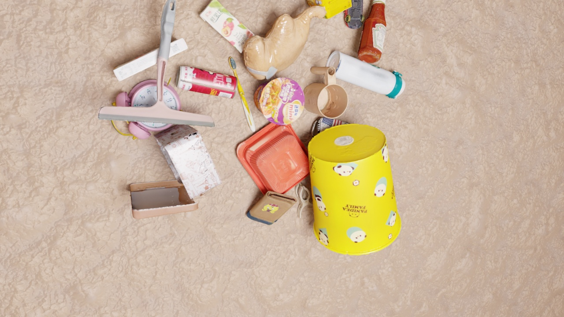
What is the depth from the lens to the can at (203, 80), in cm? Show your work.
Edge pixels: (178, 76), (236, 87)
Real span across the view: about 13.6 cm
Span in the image = sqrt((236 - 178)^2 + (87 - 76)^2) = 59 px
Focal length: about 400 px
Distance = focal length * real span / span in the image = 400 * 13.6 / 59 = 92.2 cm
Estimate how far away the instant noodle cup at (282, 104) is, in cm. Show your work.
Edge pixels: (254, 101), (304, 101)
Real span across the view: about 12.2 cm
Span in the image = 304 - 254 = 50 px
Distance = focal length * real span / span in the image = 400 * 12.2 / 50 = 97.6 cm
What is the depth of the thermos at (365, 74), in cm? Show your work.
Edge pixels: (327, 61), (404, 89)
Real span across the view: about 21.8 cm
Span in the image = sqrt((404 - 327)^2 + (89 - 61)^2) = 82 px
Distance = focal length * real span / span in the image = 400 * 21.8 / 82 = 106.3 cm
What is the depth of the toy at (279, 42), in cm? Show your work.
Edge pixels: (246, 68), (325, 10)
Real span across the view: about 23.0 cm
Span in the image = sqrt((325 - 246)^2 + (68 - 10)^2) = 98 px
Distance = focal length * real span / span in the image = 400 * 23.0 / 98 = 93.9 cm
